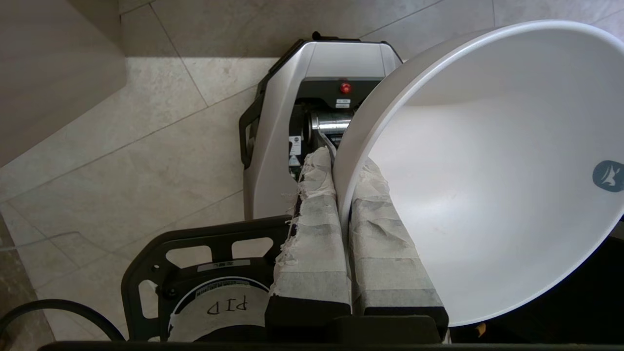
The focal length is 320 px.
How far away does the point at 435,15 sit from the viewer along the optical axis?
1.094 metres

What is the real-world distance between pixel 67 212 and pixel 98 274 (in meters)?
0.284

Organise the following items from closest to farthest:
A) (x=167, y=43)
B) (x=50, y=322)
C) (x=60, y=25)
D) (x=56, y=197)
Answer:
(x=60, y=25), (x=167, y=43), (x=56, y=197), (x=50, y=322)

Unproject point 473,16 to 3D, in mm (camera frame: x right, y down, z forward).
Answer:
(583, -589, 1129)

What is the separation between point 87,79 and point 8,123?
258mm

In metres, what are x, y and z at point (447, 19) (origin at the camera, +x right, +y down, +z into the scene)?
(0.480, -0.568, 1.109)

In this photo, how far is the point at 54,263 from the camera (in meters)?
1.156

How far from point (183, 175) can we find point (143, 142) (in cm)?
16.8

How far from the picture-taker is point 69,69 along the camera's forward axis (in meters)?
0.602

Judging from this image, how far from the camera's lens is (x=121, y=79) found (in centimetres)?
86.9

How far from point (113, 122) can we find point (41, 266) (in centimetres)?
64.1

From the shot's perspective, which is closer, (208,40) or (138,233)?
(208,40)

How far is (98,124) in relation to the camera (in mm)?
995

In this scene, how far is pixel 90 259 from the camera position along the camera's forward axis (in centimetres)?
118.1

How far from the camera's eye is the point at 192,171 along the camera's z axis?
1133 mm

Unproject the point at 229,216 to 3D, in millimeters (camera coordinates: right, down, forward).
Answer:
(-324, 143, 1236)

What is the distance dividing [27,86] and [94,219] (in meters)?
0.771

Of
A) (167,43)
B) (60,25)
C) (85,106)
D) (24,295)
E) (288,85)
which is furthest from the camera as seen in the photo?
(24,295)

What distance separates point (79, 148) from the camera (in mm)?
1010

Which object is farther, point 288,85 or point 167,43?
point 167,43

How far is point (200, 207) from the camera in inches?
47.11

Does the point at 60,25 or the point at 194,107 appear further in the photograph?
the point at 194,107

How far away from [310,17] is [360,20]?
170 millimetres
